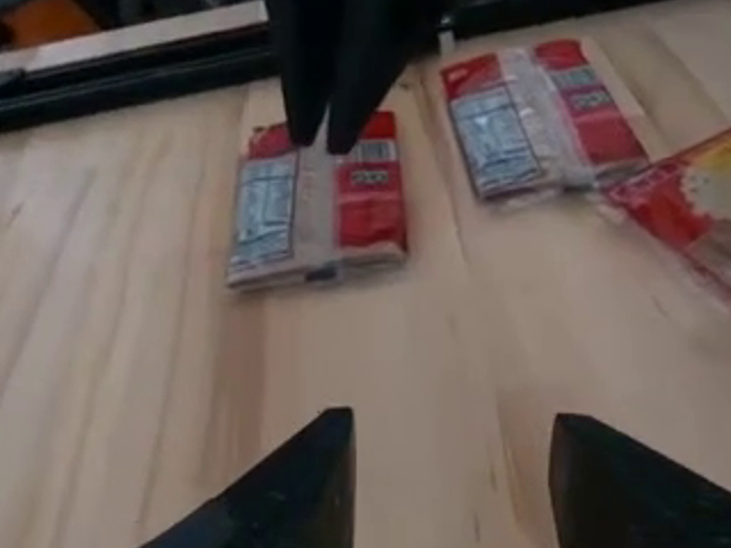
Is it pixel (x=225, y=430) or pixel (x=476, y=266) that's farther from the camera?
pixel (x=476, y=266)

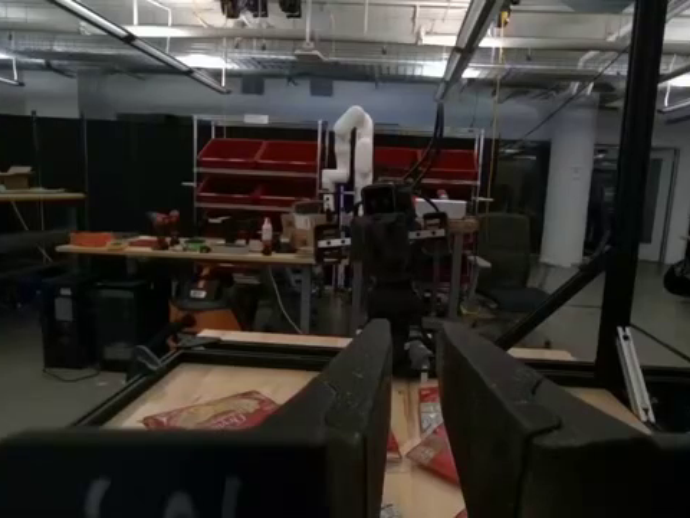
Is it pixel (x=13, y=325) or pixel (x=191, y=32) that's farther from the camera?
pixel (x=191, y=32)

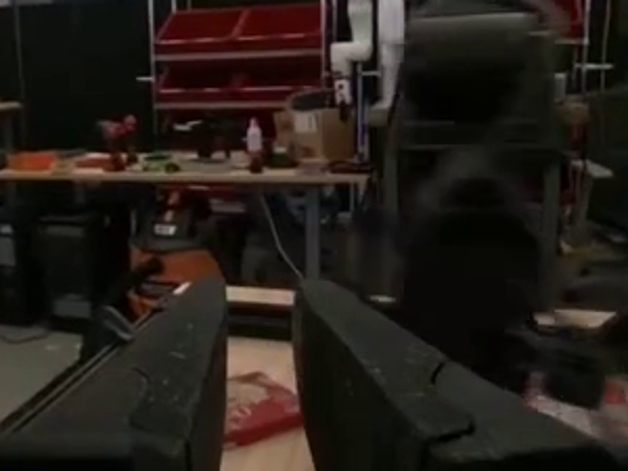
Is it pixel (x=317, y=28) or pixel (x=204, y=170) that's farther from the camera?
pixel (x=317, y=28)

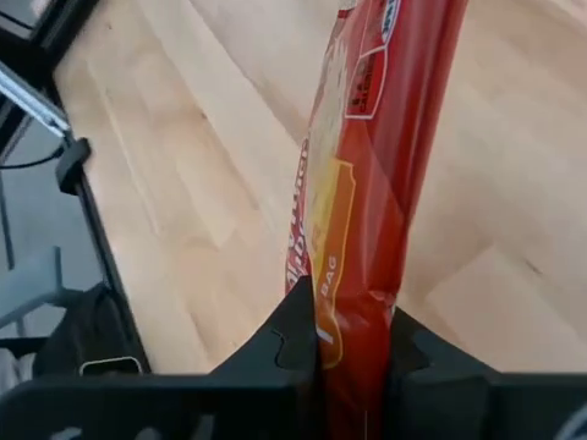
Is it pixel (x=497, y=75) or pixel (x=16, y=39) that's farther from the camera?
pixel (x=16, y=39)

